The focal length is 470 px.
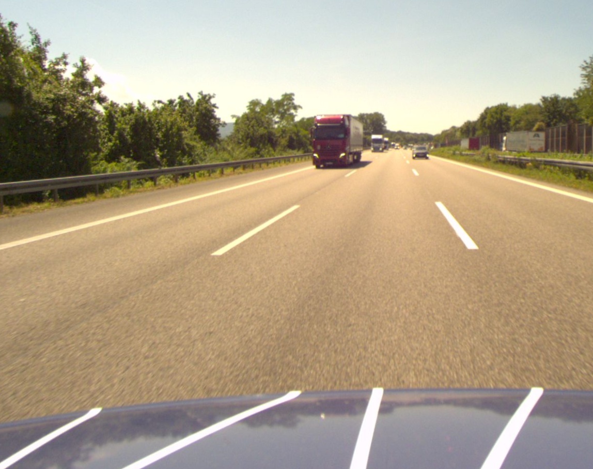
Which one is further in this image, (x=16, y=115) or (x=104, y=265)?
(x=16, y=115)

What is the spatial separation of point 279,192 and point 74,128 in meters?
8.09

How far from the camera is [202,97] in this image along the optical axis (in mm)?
40122

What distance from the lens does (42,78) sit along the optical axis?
17.5m

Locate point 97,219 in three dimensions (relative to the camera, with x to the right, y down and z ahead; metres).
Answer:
(-4.75, -0.49, 12.83)

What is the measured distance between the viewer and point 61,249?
9.23 m

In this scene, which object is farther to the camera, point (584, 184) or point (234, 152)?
point (234, 152)

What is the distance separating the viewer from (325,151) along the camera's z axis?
109 ft

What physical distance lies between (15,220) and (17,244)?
3.86m

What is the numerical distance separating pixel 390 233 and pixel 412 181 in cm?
1221

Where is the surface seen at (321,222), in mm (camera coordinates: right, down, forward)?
(640, -283, 10538)

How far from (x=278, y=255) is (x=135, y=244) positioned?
3.00 m

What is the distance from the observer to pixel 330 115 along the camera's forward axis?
116 feet

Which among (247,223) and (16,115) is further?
(16,115)

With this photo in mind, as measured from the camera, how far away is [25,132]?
17324mm

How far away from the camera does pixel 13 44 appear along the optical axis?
16352 mm

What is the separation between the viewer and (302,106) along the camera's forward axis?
236 feet

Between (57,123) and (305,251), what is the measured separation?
1461cm

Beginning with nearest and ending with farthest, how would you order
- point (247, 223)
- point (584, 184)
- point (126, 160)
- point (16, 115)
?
point (247, 223) → point (584, 184) → point (16, 115) → point (126, 160)

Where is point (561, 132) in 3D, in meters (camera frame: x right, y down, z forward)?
(44.39, -16.45, 70.50)

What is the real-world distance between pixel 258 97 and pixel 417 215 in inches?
2372

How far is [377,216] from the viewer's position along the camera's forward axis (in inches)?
434

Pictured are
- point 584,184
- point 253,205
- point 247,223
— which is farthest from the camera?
point 584,184
